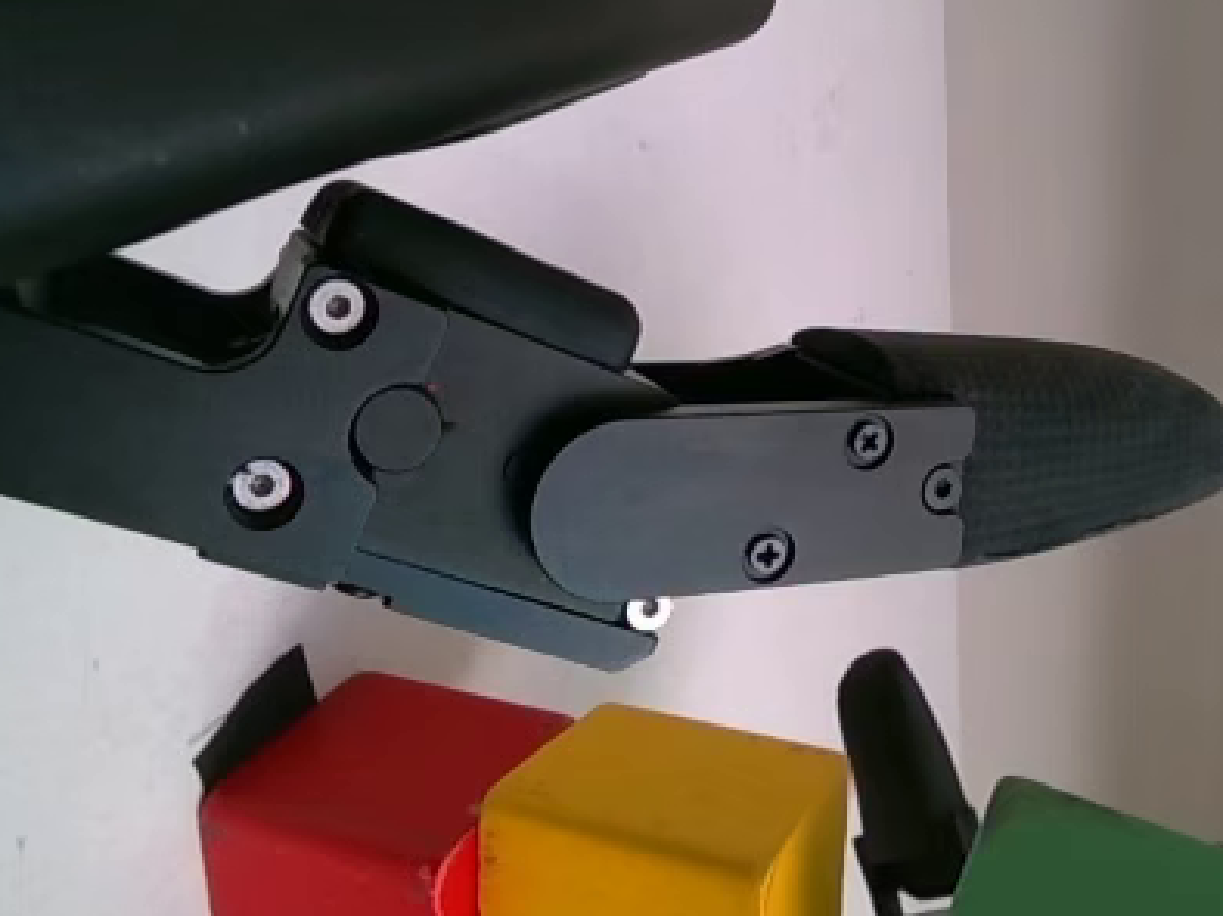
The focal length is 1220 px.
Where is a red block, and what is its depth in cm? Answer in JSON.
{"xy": [339, 833], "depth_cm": 18.9}
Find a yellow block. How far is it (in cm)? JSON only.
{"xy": [662, 852], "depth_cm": 17.9}
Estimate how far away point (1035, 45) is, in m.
0.525
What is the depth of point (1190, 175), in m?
0.525
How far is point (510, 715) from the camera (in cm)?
21.8
